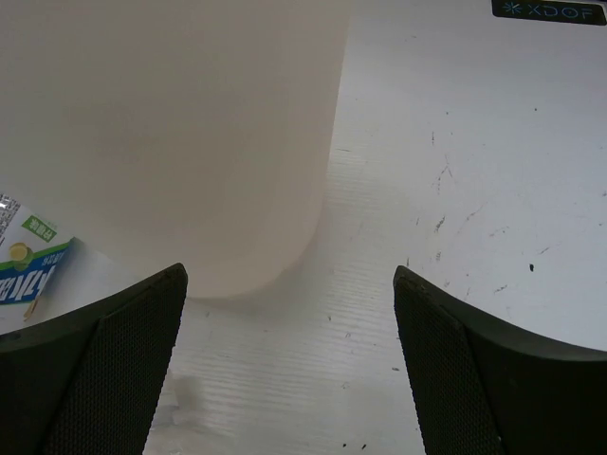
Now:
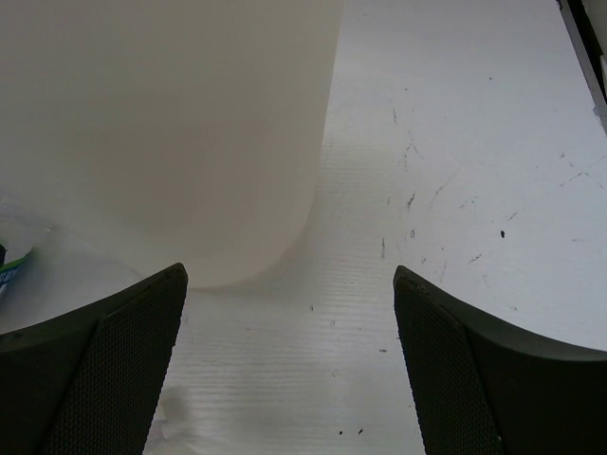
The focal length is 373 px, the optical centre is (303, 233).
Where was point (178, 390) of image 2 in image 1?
[192, 380]
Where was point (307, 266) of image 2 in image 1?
[330, 277]
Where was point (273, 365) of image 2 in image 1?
[285, 369]
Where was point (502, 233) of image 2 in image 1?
[531, 266]
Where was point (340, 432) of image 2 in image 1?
[344, 445]
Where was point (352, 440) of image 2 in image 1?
[355, 453]
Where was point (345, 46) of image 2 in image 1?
[391, 67]
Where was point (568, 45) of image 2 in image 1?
out of view
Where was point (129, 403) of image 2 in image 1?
on the gripper
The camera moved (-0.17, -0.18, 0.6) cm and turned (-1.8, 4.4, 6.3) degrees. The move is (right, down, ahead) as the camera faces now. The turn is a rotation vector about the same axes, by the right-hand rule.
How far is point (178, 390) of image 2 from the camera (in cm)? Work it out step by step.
In image 1: (192, 380)
Lens distortion: small
Corrected for the turn = (192, 380) rotated by (1.8, -4.4, -6.3) degrees = (178, 383)
Disparity in y = 383 − 390 = -7 px, too small to triangulate
Estimated depth ≈ 22.3 cm
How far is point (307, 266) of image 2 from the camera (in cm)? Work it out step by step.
In image 1: (330, 277)
Lens distortion: small
Corrected for the turn = (330, 277) rotated by (1.8, -4.4, -6.3) degrees = (305, 263)
Disparity in y = 263 − 266 = -3 px, too small to triangulate
Estimated depth ≈ 25.4 cm
